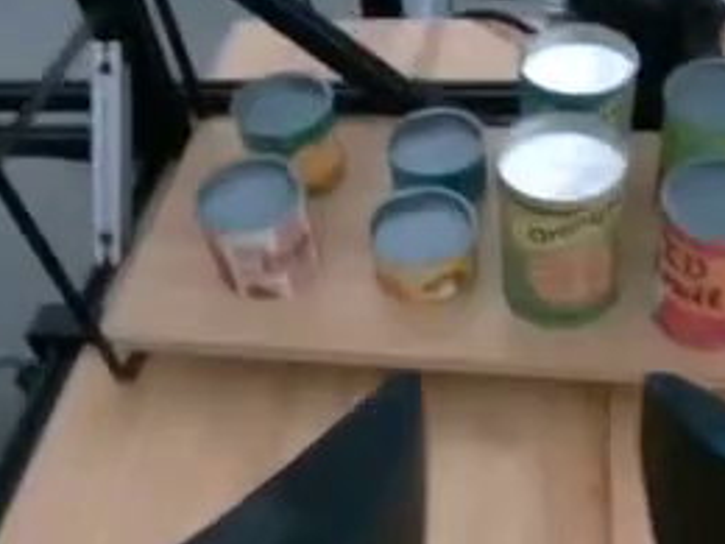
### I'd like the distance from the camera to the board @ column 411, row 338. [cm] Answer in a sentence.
In this image, the depth of the board @ column 411, row 338 is roughly 51.3cm.

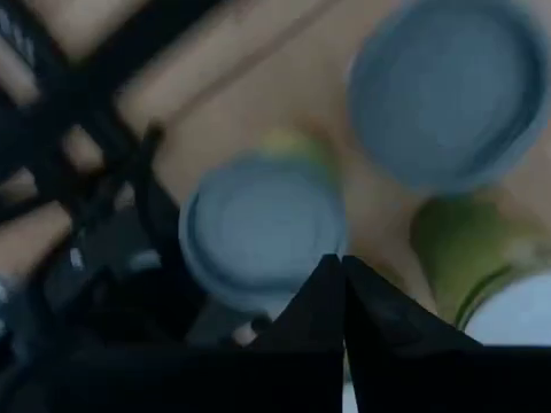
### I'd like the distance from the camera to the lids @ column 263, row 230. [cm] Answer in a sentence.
In this image, the depth of the lids @ column 263, row 230 is roughly 14.8cm.

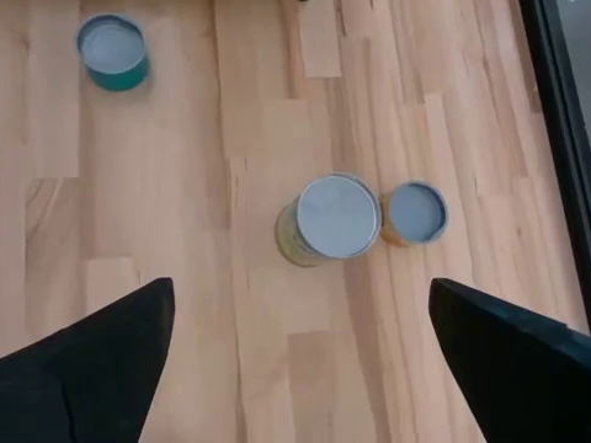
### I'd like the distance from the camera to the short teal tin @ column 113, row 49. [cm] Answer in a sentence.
In this image, the depth of the short teal tin @ column 113, row 49 is roughly 36.8cm.

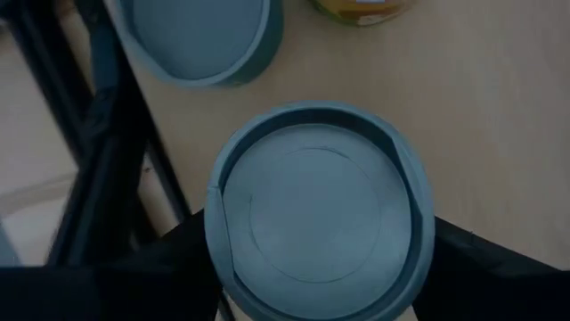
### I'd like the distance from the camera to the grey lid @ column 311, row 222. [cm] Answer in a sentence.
In this image, the depth of the grey lid @ column 311, row 222 is roughly 7.4cm.

